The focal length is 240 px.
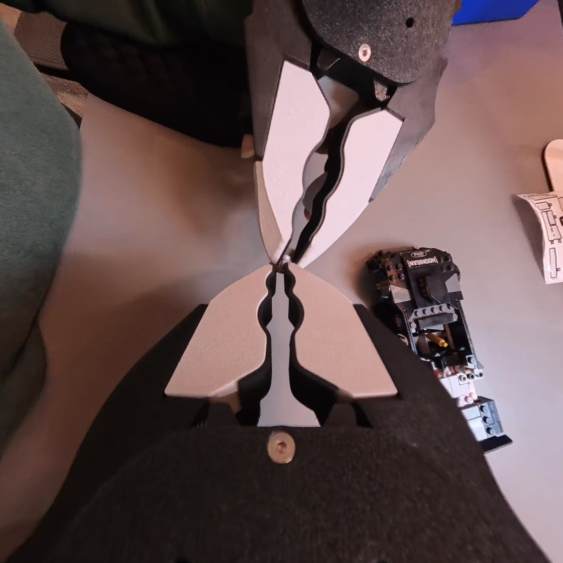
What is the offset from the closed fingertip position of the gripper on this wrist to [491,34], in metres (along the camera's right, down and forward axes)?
(0.271, -0.310, 0.160)

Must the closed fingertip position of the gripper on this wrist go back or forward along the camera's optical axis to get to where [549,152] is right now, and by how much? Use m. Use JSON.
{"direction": "forward", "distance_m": 0.135}

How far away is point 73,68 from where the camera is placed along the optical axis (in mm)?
194

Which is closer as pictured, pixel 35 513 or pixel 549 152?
pixel 35 513

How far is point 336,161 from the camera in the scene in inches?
4.92

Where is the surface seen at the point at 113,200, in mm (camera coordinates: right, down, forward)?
(-137, -66, 193)

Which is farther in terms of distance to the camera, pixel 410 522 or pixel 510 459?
pixel 510 459

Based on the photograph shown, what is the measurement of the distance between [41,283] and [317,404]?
0.195 meters

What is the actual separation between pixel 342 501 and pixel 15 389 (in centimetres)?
19.8

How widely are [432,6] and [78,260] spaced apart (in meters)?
0.256

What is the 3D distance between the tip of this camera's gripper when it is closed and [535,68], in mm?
455

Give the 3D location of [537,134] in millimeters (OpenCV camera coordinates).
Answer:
(311, -179, 287)

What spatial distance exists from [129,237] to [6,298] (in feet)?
0.263

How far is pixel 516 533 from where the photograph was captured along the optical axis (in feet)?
0.137

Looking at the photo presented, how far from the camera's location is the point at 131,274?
0.185 metres

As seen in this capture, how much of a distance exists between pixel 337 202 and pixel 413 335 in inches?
5.23

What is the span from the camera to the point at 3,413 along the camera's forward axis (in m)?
0.138

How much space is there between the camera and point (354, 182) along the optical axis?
0.411 ft

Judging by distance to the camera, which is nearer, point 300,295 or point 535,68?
point 300,295

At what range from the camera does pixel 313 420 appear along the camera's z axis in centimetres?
18.8

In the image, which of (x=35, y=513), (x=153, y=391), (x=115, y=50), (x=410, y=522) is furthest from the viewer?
(x=115, y=50)

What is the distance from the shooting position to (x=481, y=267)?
24.0 centimetres

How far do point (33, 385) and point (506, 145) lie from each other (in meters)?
0.494

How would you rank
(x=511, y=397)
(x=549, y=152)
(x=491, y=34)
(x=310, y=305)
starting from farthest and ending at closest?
(x=491, y=34), (x=549, y=152), (x=511, y=397), (x=310, y=305)

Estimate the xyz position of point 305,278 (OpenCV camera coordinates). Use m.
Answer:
(0.012, -0.001, 0.112)

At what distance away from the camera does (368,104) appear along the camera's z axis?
4.80 inches

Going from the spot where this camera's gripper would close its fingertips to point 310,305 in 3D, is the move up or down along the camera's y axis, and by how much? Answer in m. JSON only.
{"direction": "down", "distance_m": 0.018}
